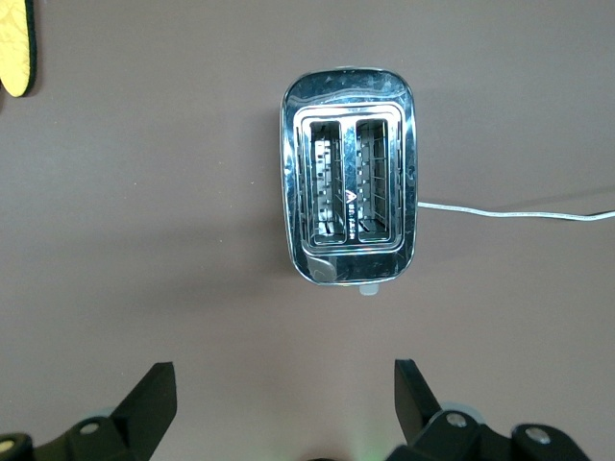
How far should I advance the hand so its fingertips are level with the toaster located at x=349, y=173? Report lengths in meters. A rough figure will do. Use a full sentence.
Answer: In the gripper's forward direction, the gap from the tips to the toaster located at x=349, y=173 measures 0.27 m.
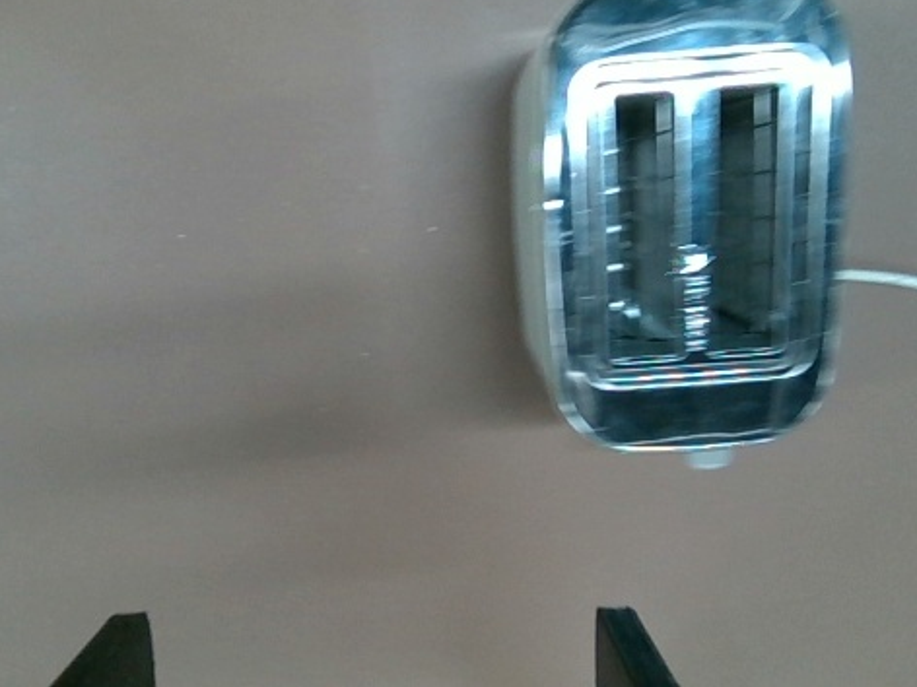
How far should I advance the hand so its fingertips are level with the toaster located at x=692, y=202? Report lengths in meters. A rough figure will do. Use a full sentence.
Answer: In the gripper's forward direction, the gap from the tips to the toaster located at x=692, y=202 measures 0.23 m.
